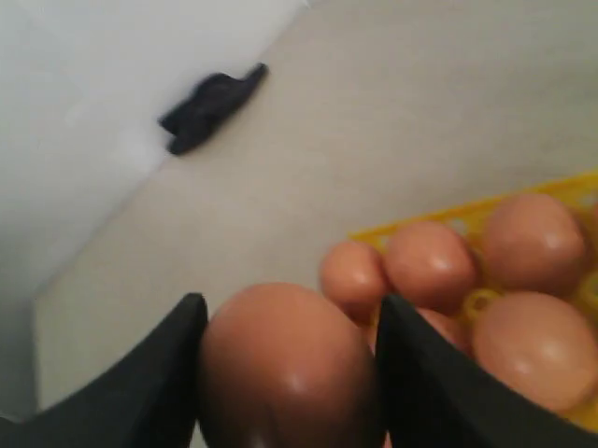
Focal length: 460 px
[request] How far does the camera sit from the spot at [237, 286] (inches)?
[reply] roughly 16.9 in
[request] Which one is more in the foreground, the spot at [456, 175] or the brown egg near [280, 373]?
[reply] the brown egg near [280, 373]
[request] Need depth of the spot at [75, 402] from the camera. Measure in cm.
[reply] roughly 7.2 cm
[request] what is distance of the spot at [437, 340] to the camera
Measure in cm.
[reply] roughly 9.2 cm
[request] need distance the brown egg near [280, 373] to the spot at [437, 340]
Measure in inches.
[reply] roughly 1.3 in
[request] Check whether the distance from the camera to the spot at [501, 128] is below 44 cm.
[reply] yes
